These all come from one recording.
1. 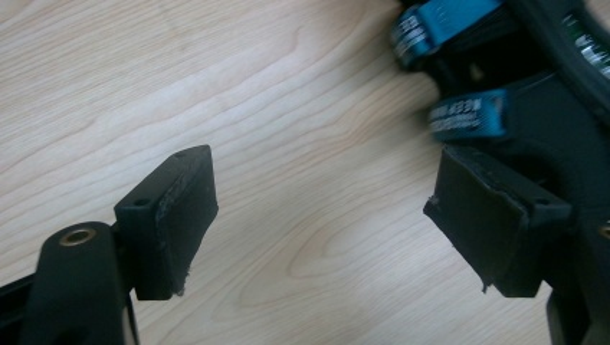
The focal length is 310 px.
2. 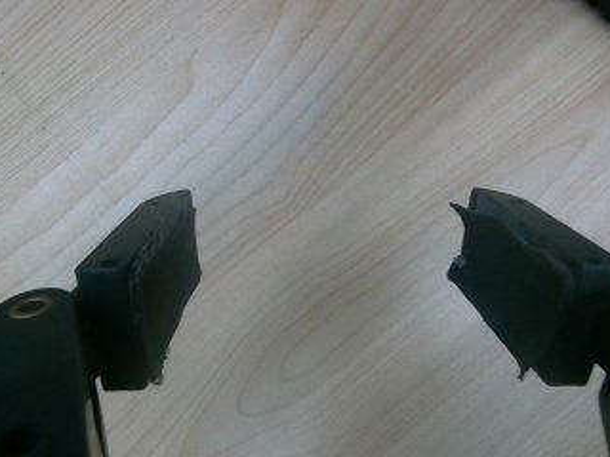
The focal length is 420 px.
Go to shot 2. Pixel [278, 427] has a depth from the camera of 162mm.
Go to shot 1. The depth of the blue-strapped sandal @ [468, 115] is 139mm.
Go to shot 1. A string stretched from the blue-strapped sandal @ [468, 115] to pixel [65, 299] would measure 151mm.
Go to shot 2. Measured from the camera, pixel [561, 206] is 161mm away.
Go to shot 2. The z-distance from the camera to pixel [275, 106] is 173mm.
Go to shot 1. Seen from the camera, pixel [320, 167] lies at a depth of 182mm.
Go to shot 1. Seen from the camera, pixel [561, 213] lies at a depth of 67mm.
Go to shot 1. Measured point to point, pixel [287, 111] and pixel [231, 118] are 33mm apart.
